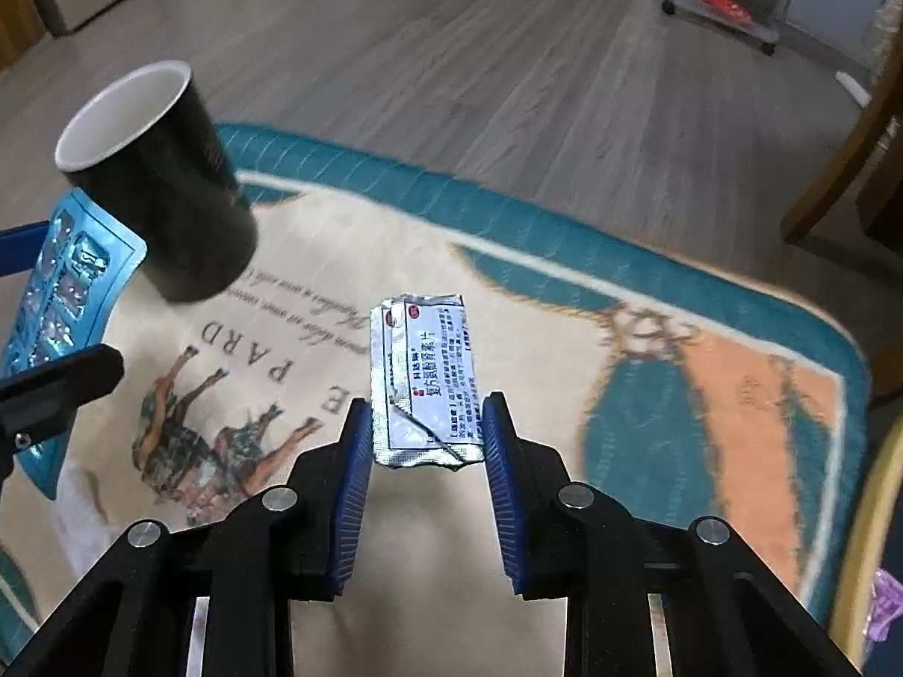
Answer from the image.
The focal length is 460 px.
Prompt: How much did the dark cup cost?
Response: I can't tell the cup's price from the photo.

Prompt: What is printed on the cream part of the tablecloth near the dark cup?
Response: It has lettering and a picture of what looks like an upside-down animal with its legs in the air.

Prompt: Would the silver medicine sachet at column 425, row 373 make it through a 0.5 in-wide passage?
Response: no

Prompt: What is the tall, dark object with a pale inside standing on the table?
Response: It is a cup.

